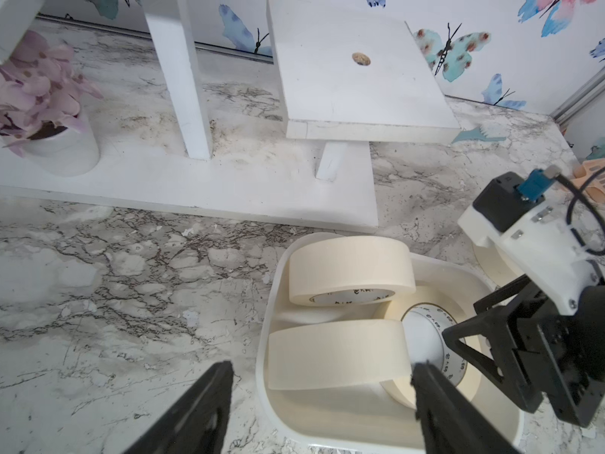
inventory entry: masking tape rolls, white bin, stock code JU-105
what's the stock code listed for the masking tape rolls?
the stock code listed is JU-105.
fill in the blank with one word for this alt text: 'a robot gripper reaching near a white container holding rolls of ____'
tape
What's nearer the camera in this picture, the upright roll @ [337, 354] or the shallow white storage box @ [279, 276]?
Comparing the upright roll @ [337, 354] and the shallow white storage box @ [279, 276], the smaller distance from the camera belongs to the upright roll.
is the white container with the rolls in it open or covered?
open, with no lid on
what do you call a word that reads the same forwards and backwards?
it's called a palindrome.
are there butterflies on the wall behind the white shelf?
yes, colourful ones
